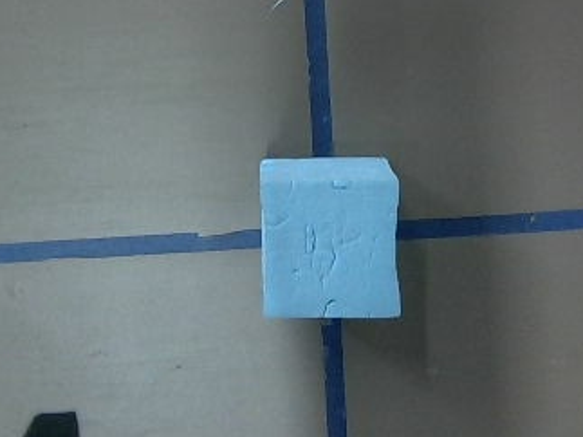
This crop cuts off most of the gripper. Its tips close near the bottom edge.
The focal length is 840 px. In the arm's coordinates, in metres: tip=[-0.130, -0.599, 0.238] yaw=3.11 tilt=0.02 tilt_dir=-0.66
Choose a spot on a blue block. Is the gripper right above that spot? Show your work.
Blue block: pixel (329, 208)
Going straight down, the gripper lands at: (306, 215)
Gap right in the image ≈ 0.010 m
Gap up in the image ≈ 0.003 m
Image right, in the arm's axes = (cos(yaw), sin(yaw)) = (cos(3.11), sin(3.11)) = (-1.000, 0.032)
Image up, in the arm's axes = (-sin(yaw), cos(yaw)) = (-0.032, -1.000)
Move = gap right × image right + gap up × image up = 0.010 × (-1.000, 0.032) + 0.003 × (-0.032, -1.000) = (-0.010, -0.003) m
New position = tip + move = (-0.130, -0.599) + (-0.010, -0.003) = (-0.140, -0.602) m
Length of the move = √((-0.010)² + (-0.003)²) = 0.010 m
Lined up (within 0.02 m)? 0.010 < 0.02, so yes
